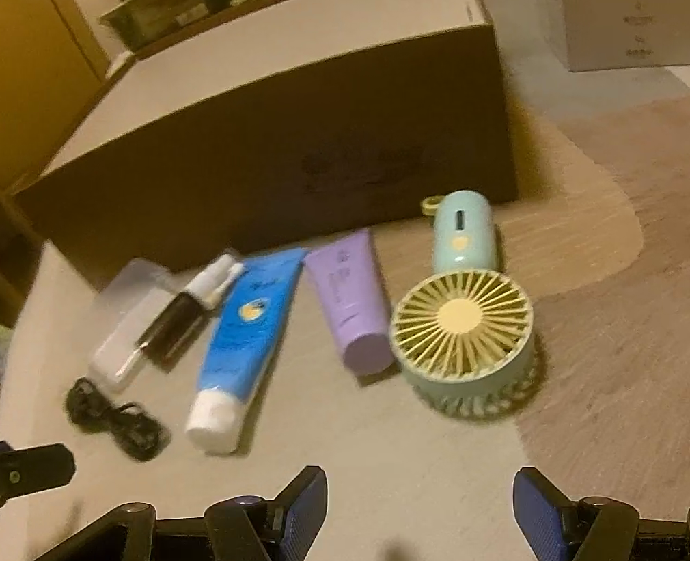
**Distance, the spot at pixel [609, 314] to the spot at pixel [1, 298], in centimeters?**
Roughly 154.2 centimeters.

**distance camera the spot at pixel [585, 367]
(in centimeters)**
Roughly 21.4 centimeters.

**In terms of depth, which comes first from the camera: the spot at pixel [269, 417] or the spot at pixel [1, 298]?**
The spot at pixel [269, 417].

**Guess how far the spot at pixel [278, 341] is from the lens. (in centimeters)**
Roughly 29.0 centimeters.

**Next, the distance between the spot at pixel [486, 108] and the spot at pixel [278, 341]. (in centimeters)**
Roughly 17.3 centimeters.

